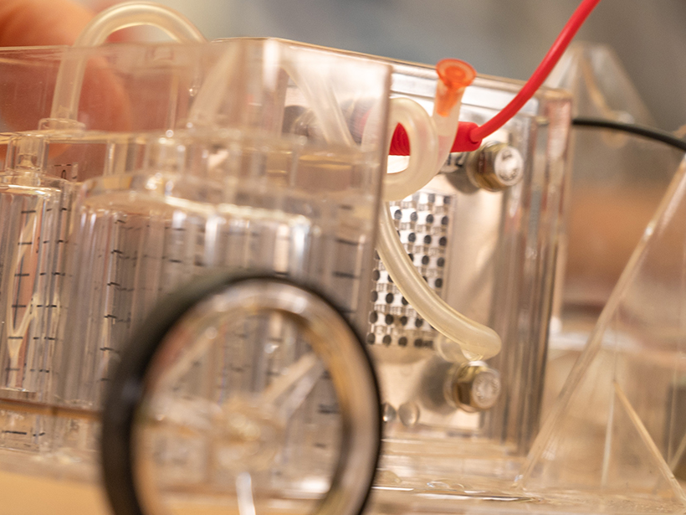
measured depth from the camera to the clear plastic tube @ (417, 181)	184 mm
